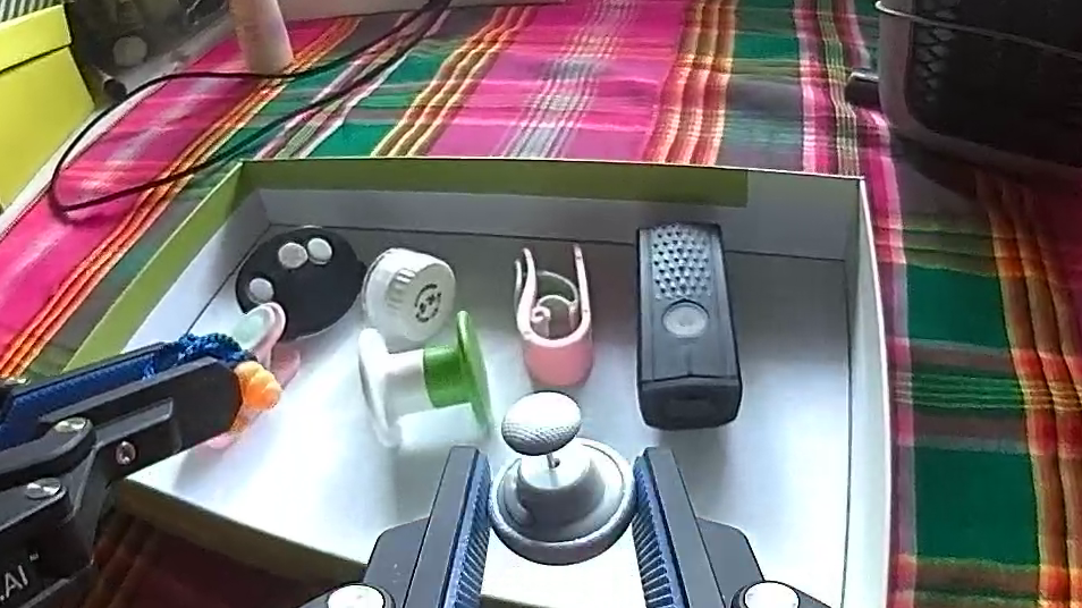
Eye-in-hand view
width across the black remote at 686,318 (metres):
0.026
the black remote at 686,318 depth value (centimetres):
18.7
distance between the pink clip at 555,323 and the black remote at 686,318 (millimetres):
43
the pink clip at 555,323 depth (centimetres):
21.1
